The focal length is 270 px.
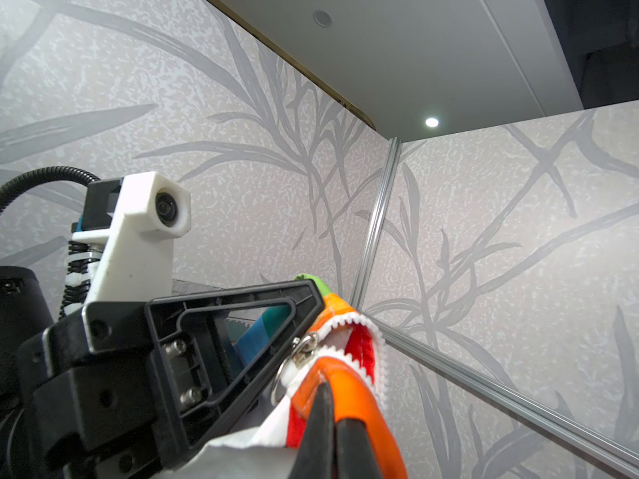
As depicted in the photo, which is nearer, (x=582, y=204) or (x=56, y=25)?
(x=56, y=25)

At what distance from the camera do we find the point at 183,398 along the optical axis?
0.387 ft

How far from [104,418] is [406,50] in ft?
7.95

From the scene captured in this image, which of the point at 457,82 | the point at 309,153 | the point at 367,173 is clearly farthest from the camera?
the point at 457,82

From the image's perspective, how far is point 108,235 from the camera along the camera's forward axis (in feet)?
0.48

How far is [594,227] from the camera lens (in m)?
0.47

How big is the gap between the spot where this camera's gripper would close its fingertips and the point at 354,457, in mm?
33

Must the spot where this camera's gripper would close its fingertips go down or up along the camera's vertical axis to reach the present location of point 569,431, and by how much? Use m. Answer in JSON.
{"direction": "down", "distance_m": 0.246}

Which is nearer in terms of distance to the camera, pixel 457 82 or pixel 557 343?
pixel 557 343

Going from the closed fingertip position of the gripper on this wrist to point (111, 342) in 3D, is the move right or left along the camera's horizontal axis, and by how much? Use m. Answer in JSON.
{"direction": "left", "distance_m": 0.084}

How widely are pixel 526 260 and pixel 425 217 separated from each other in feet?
0.88

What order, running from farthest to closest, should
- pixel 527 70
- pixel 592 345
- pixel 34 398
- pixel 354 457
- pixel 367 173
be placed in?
pixel 527 70, pixel 367 173, pixel 592 345, pixel 34 398, pixel 354 457

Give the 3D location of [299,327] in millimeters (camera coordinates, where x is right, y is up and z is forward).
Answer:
(-9, -38, 127)

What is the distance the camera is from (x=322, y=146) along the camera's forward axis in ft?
2.47

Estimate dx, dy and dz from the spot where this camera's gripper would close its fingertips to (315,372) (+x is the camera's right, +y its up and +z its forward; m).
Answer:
(-0.004, 0.005, 0.006)

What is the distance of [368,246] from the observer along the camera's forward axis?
870mm

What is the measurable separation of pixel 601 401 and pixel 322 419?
0.61m

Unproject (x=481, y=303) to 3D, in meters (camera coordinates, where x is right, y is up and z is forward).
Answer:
(0.368, -0.137, 0.596)

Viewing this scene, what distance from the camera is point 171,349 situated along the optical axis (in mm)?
124

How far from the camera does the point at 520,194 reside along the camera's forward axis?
0.58m

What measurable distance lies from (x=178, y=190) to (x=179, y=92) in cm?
49.5

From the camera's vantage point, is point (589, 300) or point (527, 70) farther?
point (527, 70)

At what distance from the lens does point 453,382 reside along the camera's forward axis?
604 millimetres

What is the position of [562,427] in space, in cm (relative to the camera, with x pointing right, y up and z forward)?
(41.0, -29.7, 43.4)

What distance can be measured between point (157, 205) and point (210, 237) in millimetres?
482

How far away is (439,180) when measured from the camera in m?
0.75

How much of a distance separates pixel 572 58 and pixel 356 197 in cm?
233.4
